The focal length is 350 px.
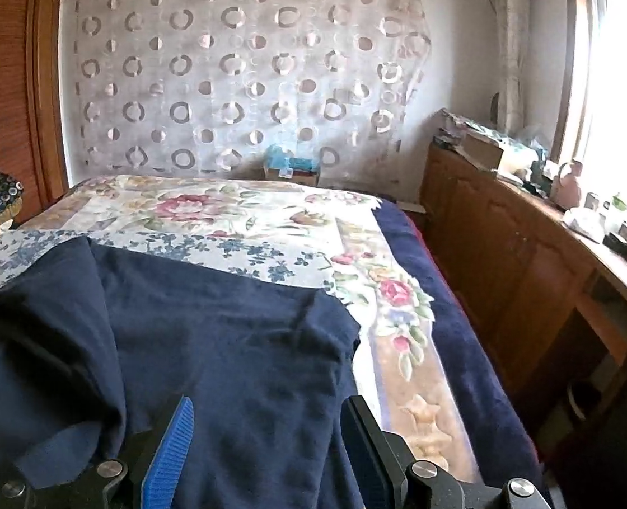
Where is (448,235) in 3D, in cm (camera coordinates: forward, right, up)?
(186.6, 76.2, 12.8)

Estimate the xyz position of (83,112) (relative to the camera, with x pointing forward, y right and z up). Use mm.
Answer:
(1761, -1427, 1016)

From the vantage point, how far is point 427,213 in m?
2.13

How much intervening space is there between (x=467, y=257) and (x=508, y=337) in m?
0.51

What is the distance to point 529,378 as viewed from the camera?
1.09 meters

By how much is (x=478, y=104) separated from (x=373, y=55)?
79.5 centimetres

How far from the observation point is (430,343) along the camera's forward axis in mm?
683

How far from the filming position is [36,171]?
1.03m

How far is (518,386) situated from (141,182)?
1803 mm

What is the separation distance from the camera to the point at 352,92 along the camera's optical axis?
1.93 meters

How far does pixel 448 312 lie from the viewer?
2.632 ft

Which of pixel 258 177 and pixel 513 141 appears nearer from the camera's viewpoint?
pixel 513 141

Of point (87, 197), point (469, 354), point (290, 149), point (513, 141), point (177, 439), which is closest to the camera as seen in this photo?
point (177, 439)

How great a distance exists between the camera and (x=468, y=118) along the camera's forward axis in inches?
81.87

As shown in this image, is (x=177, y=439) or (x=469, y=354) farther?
(x=469, y=354)

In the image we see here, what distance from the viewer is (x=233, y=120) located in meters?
1.96

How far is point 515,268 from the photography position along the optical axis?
1.30 meters

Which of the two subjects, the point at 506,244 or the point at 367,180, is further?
the point at 367,180

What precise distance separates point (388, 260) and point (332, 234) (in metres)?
0.22

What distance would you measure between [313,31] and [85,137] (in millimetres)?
1566

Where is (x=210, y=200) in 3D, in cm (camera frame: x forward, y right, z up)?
(127.3, -38.3, 21.4)

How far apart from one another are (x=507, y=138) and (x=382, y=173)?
851mm

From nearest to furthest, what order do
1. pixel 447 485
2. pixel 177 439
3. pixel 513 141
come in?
pixel 447 485 < pixel 177 439 < pixel 513 141
